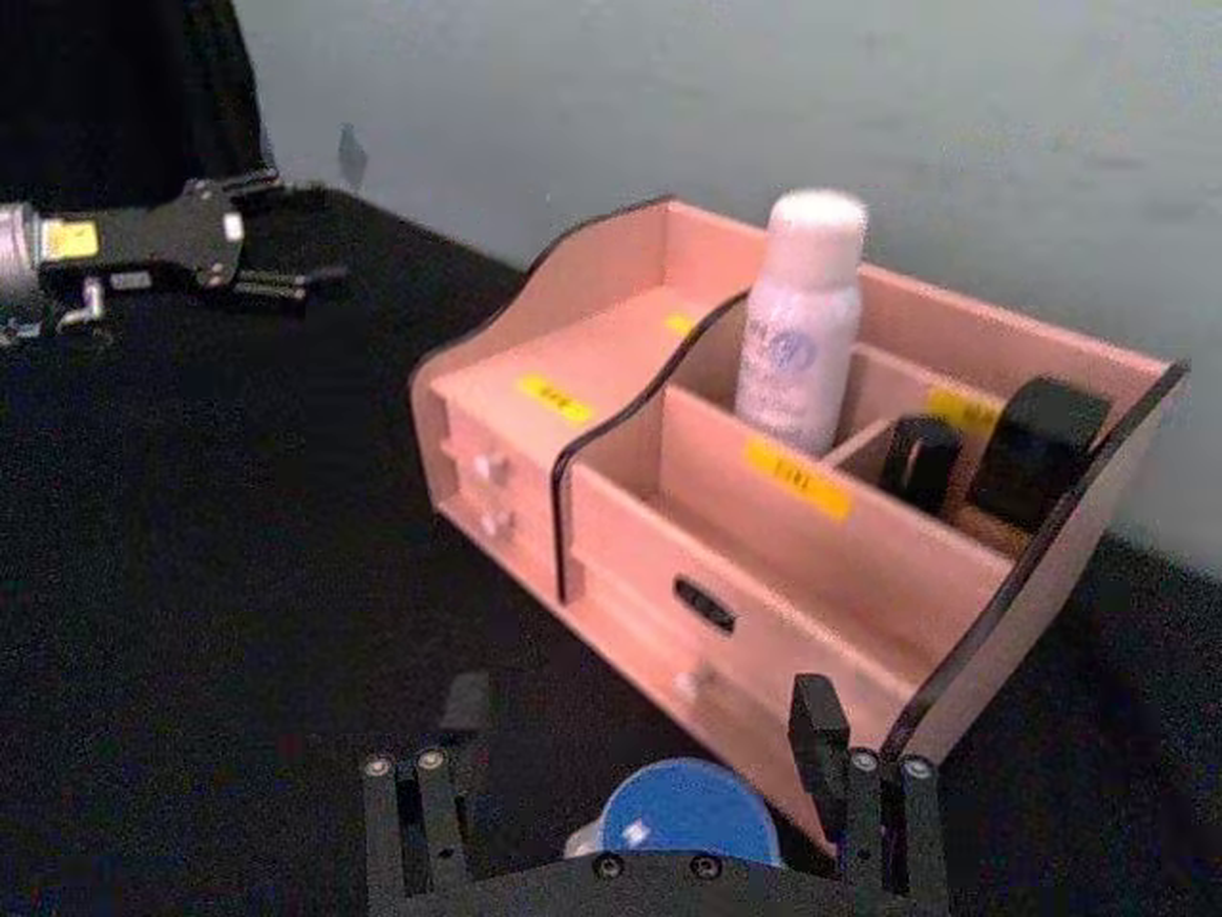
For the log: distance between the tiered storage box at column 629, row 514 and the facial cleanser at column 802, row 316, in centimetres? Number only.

10.1

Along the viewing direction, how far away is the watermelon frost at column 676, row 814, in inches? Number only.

9.1

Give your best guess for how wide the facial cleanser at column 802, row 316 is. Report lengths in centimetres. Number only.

4.3

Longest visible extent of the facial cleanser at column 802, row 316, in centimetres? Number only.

9.9

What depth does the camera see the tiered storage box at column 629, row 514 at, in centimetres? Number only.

29.9

